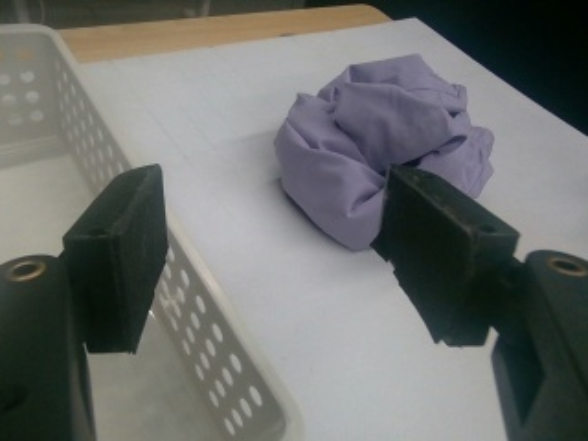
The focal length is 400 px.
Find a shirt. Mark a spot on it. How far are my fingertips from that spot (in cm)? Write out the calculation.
Where the fingertips would meet: pixel (271, 203), depth ≈ 10.8 cm
Shirt: pixel (383, 138), depth ≈ 27.7 cm
Ahead = object depth − fingertip depth = 27.7 − 10.8 = 16.9 cm
Right of the fingertips ≈ 8.5 cm
Down from the fingertips ≈ -5.3 cm
Straight-line distance = √(ahead² + right² + down²) = √(16.9² + 8.5² + (-5.3)²) = 19.6 cm
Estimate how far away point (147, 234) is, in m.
0.092
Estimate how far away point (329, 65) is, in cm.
49.4
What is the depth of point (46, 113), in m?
0.294
